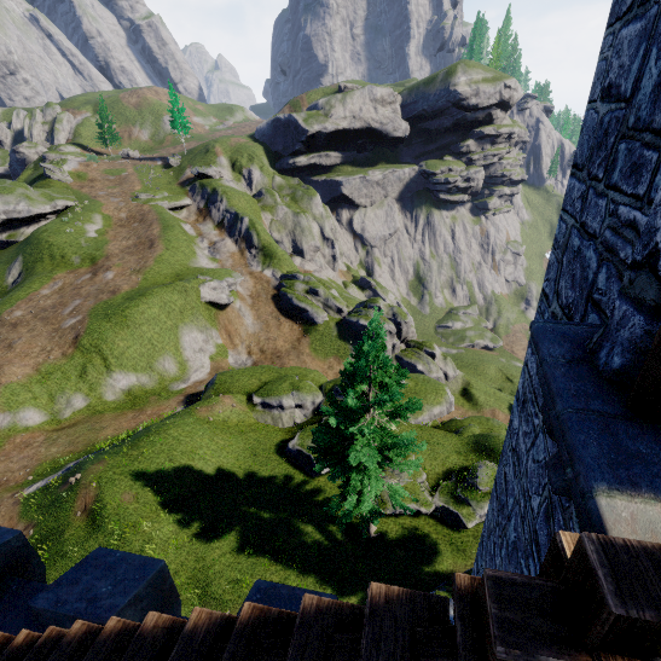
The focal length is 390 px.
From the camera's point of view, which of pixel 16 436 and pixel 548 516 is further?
pixel 16 436

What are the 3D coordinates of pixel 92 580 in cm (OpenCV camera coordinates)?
(-372, 392, 594)

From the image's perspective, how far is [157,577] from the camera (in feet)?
20.6

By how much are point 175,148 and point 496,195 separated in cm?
6400

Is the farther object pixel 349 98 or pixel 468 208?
pixel 468 208

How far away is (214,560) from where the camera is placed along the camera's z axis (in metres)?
18.0

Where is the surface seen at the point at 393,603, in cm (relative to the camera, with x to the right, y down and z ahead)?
(27, 115, 160)

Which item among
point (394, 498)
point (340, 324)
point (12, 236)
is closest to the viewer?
point (394, 498)

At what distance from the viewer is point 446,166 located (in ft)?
237

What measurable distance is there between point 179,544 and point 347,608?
20.5 metres

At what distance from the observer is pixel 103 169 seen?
6352 centimetres

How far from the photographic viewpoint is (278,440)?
26.9m

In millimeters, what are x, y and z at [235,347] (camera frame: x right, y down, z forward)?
(-9955, 1793, 40460)

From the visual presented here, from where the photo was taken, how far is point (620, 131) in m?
3.15

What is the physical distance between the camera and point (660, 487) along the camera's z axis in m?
1.57

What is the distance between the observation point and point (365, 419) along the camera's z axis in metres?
15.3

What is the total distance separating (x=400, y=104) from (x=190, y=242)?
5107cm

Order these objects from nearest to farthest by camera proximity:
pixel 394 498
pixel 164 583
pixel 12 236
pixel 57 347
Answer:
pixel 164 583
pixel 394 498
pixel 57 347
pixel 12 236

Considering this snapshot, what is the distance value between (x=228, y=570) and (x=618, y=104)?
2066 cm

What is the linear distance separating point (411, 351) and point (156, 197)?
1629 inches

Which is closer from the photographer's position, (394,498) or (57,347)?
(394,498)

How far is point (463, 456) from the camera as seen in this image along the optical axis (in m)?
24.8

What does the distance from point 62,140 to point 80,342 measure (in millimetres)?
61823
